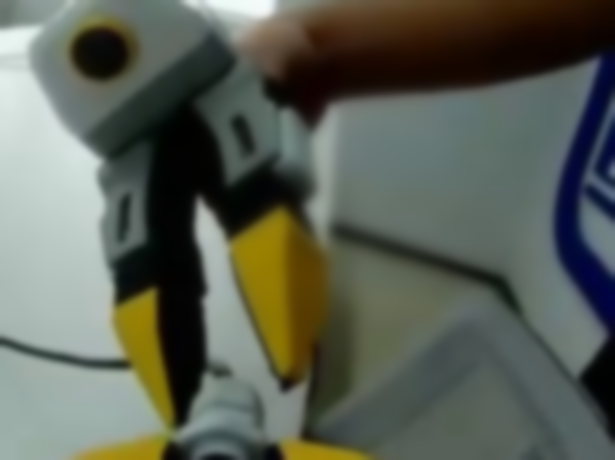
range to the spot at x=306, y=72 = 265 mm
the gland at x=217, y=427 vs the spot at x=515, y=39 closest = the gland at x=217, y=427
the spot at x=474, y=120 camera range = 2263 mm
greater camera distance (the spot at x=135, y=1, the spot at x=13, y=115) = the spot at x=13, y=115
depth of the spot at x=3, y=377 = 295 mm
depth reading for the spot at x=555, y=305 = 1989 mm
